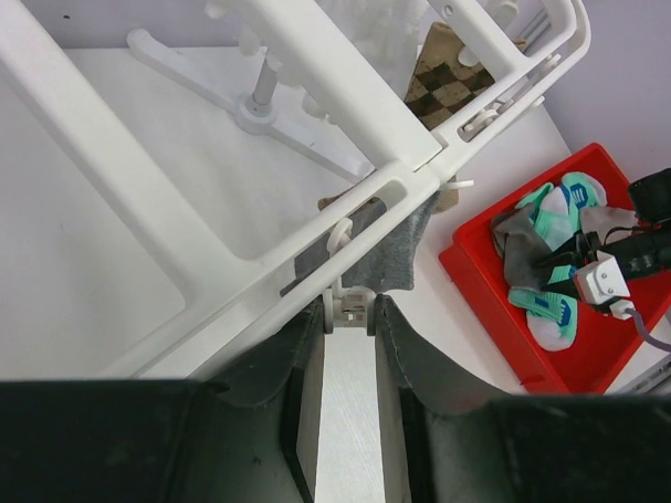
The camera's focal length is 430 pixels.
Q1. What depth does the camera see the spot at 337,62 at? Round it.
A1. It's roughly 0.15m from the lens.

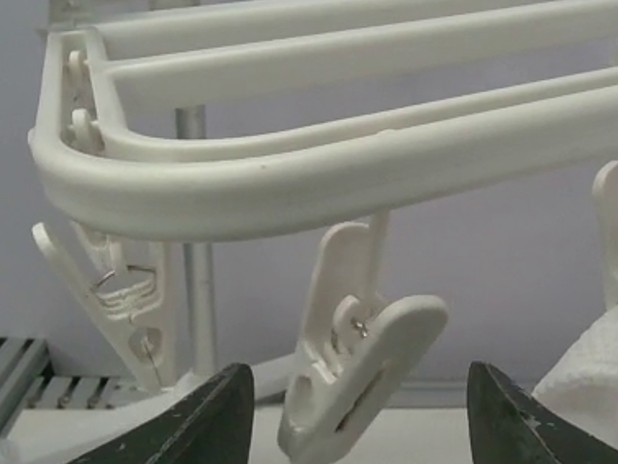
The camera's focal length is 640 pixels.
Q2. What depth does the camera see the spot at 510,330 at? Round it.
A2. It's roughly 0.69m from the lens.

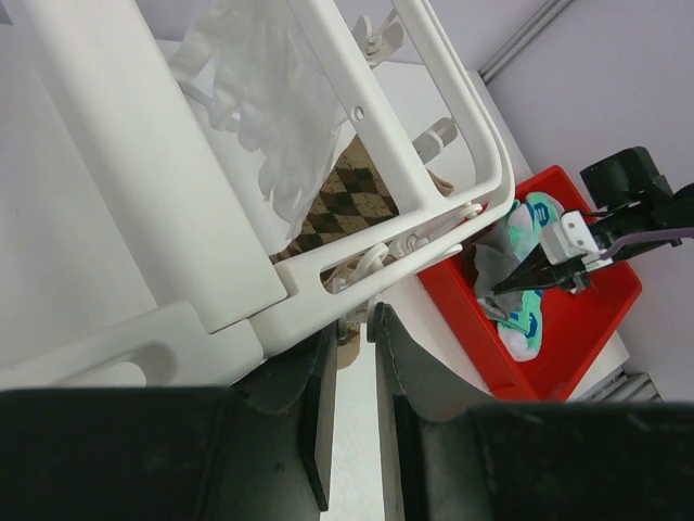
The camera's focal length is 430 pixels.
Q3. What depth does the camera see the spot at 413,117 at? Round it.
A3. It's roughly 0.80m from the lens.

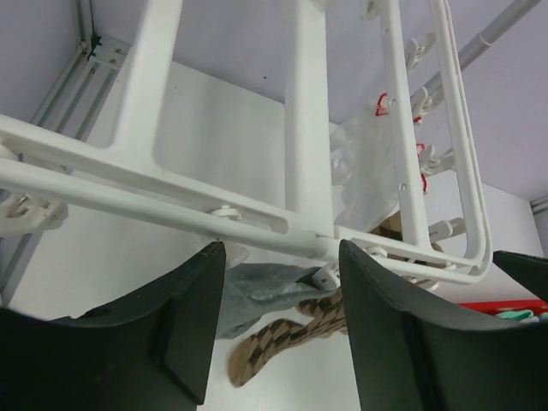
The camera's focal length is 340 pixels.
Q4. What depth does the camera see the spot at 423,71 at? Round it.
A4. It's roughly 0.61m from the lens.

